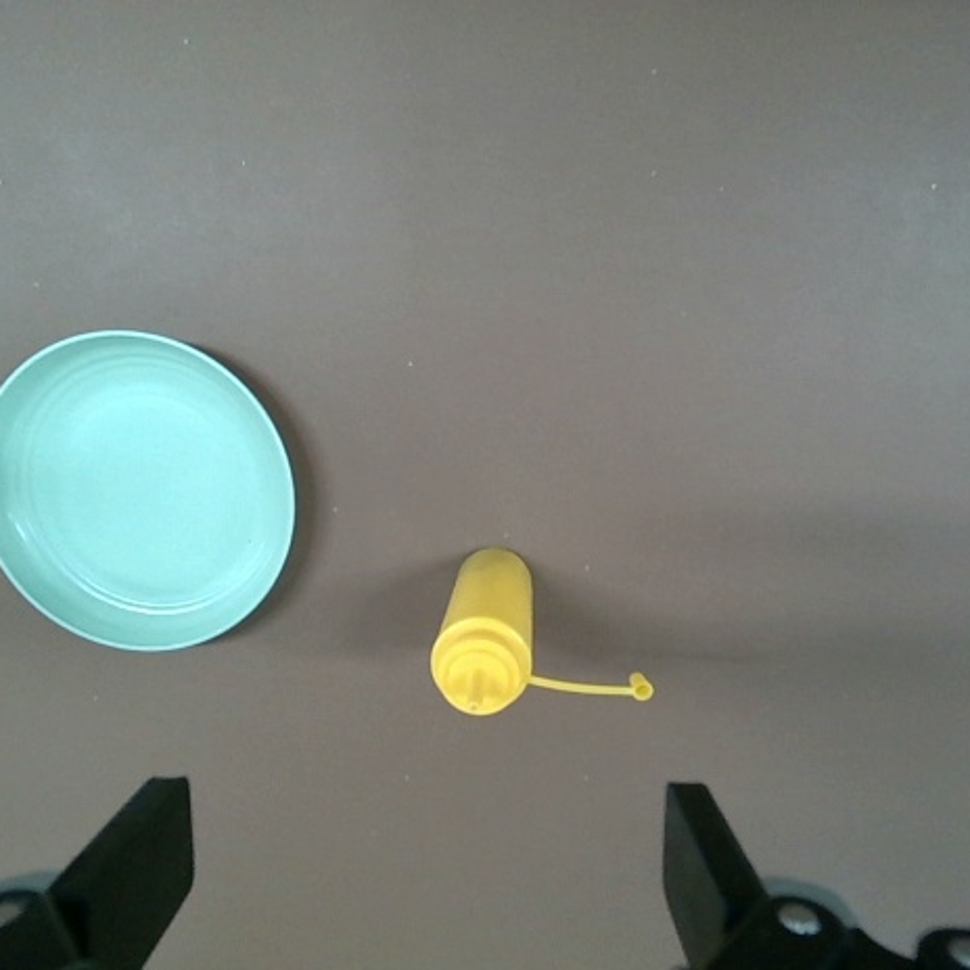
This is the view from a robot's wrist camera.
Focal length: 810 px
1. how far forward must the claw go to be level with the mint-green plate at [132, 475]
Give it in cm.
Approx. 35cm.
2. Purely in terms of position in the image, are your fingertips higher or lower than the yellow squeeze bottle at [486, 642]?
The fingertips are lower in the image.
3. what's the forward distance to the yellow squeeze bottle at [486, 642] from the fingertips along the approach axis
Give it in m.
Estimated 0.20m.
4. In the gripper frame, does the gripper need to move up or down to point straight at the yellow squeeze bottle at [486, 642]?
Move the gripper down.
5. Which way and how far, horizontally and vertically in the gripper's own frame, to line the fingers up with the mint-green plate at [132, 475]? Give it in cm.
Move 21cm left and 4cm up.
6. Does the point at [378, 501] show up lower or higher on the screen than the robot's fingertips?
In the picture, the point at [378, 501] appears higher than the robot's fingertips.
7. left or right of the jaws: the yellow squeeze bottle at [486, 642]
Looks like right.
